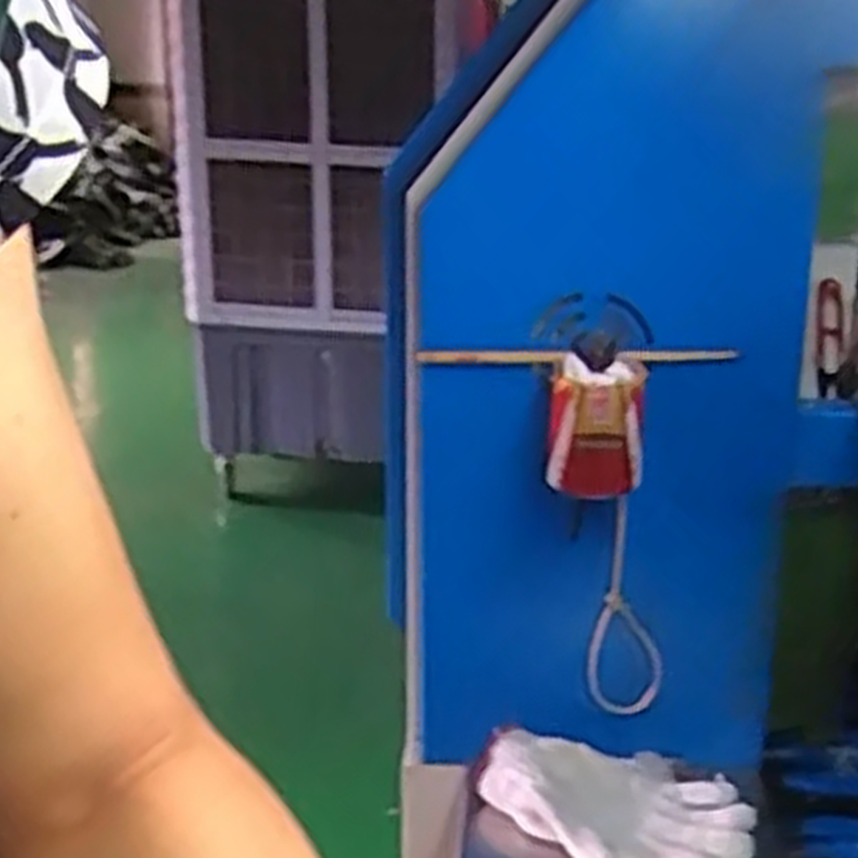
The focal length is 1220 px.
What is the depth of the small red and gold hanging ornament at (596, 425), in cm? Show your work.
Endpoints: (618, 354), (611, 498)
Real size ~ 10.2 cm
Size in the image = sqrt((618 - 611)**2 + (498 - 354)**2) = 144 px
Distance from the camera = focal length * real size / size in the image = 1220 * 10.2 / 144 = 86.4 cm
